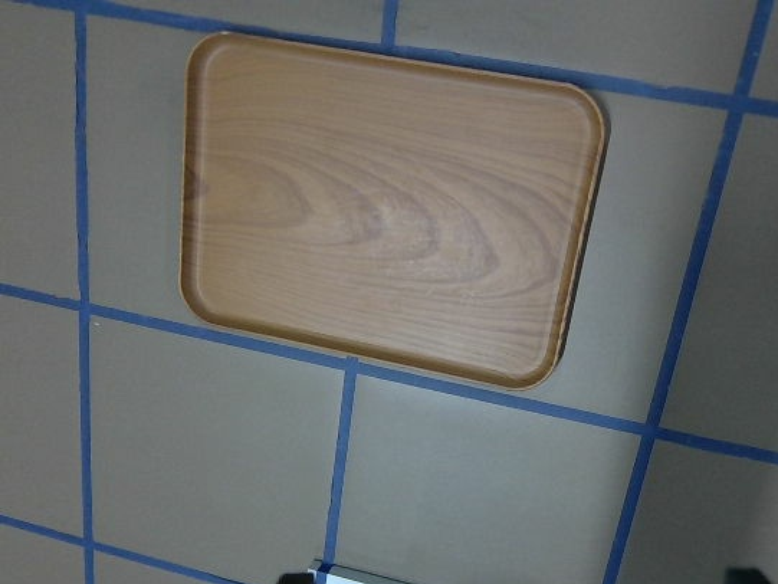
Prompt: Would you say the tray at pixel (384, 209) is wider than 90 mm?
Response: yes

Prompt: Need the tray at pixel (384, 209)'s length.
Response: That's around 310 mm.

